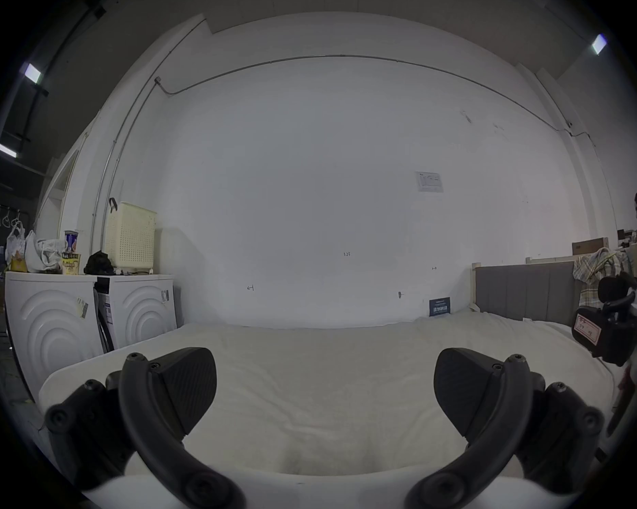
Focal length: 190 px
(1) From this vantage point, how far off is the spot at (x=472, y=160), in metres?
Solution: roughly 1.230 metres
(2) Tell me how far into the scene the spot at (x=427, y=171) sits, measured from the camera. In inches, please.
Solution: roughly 49.0 inches
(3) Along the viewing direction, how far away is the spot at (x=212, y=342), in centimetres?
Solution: roughly 80.4 centimetres
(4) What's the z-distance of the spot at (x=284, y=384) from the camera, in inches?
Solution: roughly 20.0 inches
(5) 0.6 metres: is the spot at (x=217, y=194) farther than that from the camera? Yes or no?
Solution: yes
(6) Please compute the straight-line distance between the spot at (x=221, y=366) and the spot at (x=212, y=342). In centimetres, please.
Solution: roughly 27.5 centimetres
